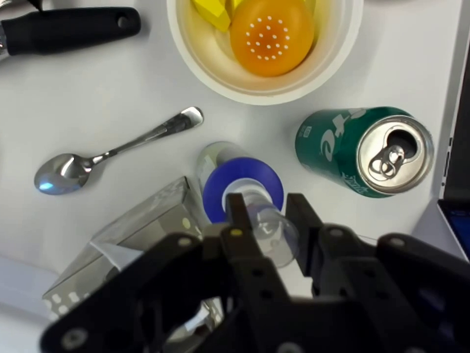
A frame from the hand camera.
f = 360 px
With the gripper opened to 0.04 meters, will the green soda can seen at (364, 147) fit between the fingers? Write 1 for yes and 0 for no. 0
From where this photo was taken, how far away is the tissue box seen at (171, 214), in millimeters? 233 millimeters
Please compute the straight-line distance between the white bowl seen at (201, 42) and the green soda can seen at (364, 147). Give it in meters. 0.167 meters
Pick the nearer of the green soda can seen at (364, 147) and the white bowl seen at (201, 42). The green soda can
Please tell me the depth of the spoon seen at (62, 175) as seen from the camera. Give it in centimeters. 34.8 centimeters
